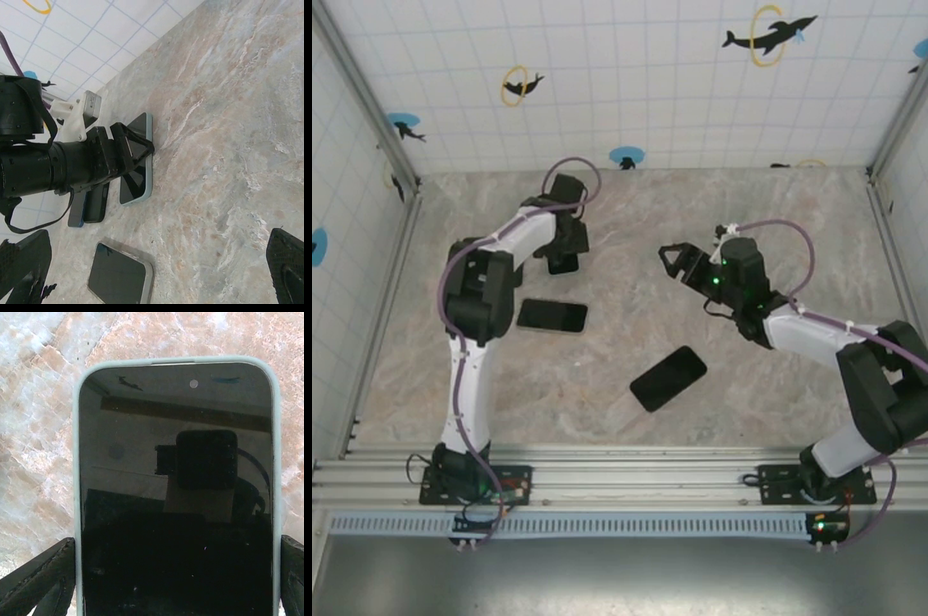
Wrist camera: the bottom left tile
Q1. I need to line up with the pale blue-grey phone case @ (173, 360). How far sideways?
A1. Left: 1 mm.

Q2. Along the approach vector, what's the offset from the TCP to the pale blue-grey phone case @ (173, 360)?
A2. 24 mm.

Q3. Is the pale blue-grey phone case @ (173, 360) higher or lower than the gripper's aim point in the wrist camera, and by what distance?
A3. Up: 66 mm.

